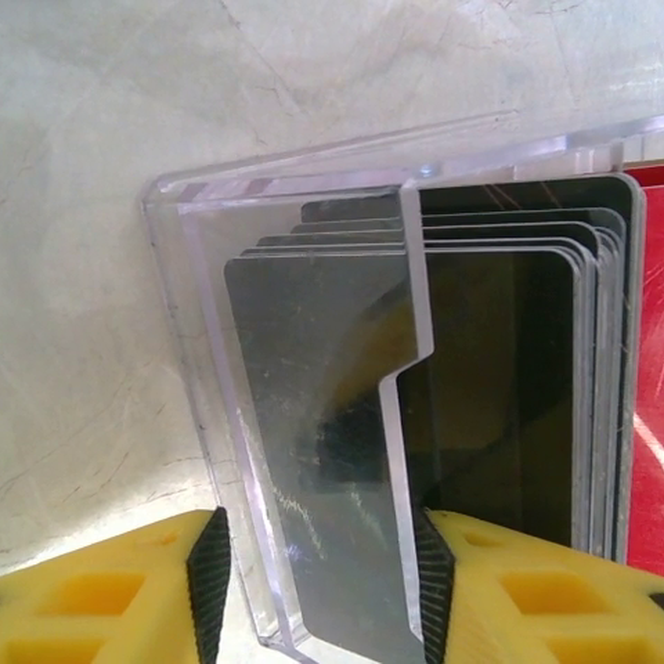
**Question:** Horizontally, relative to the credit cards @ 490,401, is the card holder @ 197,345 left or right in the picture?
[1] left
[2] right
**Answer:** 1

**Question:** Approaching the card holder @ 197,345: gripper up or down in frame?
[1] up
[2] down
**Answer:** 1

